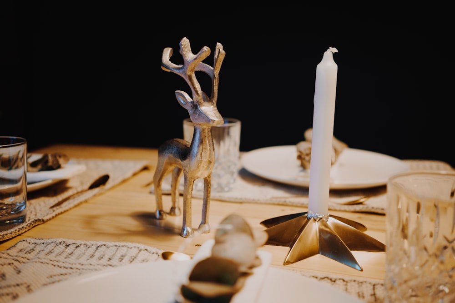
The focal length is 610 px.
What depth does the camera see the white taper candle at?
25.7 in
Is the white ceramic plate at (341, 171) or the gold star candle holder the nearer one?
the gold star candle holder
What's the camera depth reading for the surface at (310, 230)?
25.4 in
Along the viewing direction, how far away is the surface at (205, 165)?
25.8 in
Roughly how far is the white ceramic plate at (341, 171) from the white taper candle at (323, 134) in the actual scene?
11.6 in
